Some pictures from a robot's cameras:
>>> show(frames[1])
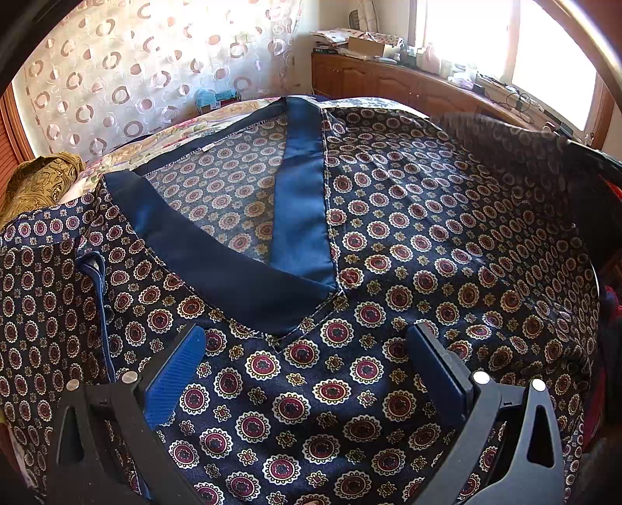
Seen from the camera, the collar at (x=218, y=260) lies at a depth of 0.141 m.
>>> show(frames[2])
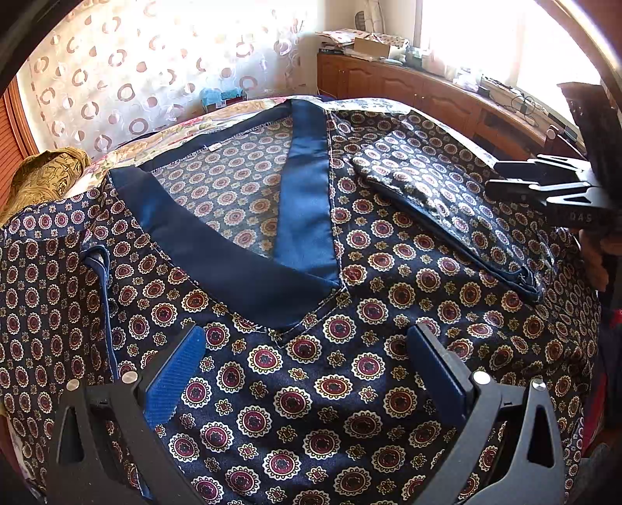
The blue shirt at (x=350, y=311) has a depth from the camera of 0.127 m.
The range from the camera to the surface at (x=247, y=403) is 0.096 m.
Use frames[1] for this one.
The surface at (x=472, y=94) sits 0.758 m from the camera.
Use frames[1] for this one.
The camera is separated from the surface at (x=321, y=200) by 0.176 m.
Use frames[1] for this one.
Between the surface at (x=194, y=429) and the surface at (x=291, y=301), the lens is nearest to the surface at (x=194, y=429).
